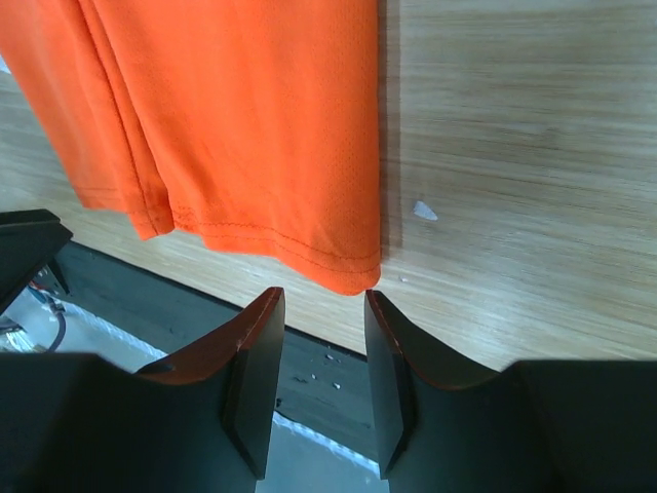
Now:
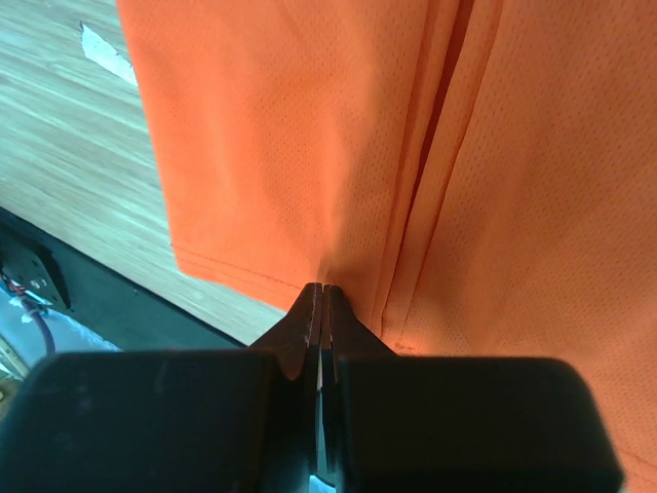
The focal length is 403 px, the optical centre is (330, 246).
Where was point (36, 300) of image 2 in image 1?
[53, 297]
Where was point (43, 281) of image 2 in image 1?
[44, 270]
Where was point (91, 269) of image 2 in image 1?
[66, 247]
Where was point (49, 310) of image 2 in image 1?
[64, 306]
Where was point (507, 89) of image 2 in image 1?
out of view
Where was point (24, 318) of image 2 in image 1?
[51, 318]
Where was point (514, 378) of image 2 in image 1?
on the gripper
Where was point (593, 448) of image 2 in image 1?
on the gripper
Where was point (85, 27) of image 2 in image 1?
out of view
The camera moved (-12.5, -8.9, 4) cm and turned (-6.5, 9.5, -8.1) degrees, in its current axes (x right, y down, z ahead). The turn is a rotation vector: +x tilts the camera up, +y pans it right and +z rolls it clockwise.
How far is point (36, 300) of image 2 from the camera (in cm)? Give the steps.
Same point in image 1: (53, 297)
Lens distortion: small
Corrected for the turn = (53, 297) rotated by (6.5, -9.5, 8.1) degrees = (-60, 205)
Disparity in x = -60 - 36 = -96 px
Pixels from centre = -60 - 330 = -390 px
Depth = (focal length * move right - pixels from centre * move ahead) / disparity = (403 * (-12.5) - (-390) * 4) / (-96) = (-5037.5 - (-1560)) / (-96) = -3477.5 / (-96) = 36.2 cm
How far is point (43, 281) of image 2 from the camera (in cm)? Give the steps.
Same point in image 1: (44, 270)
Lens distortion: small
Corrected for the turn = (44, 270) rotated by (6.5, -9.5, 8.1) degrees = (-70, 172)
Disparity in x = -70 - 43 = -113 px
Pixels from centre = -70 - 330 = -400 px
Depth = (focal length * move right - pixels from centre * move ahead) / disparity = (403 * (-12.5) - (-400) * 4) / (-113) = (-5037.5 - (-1600)) / (-113) = -3437.5 / (-113) = 30.4 cm
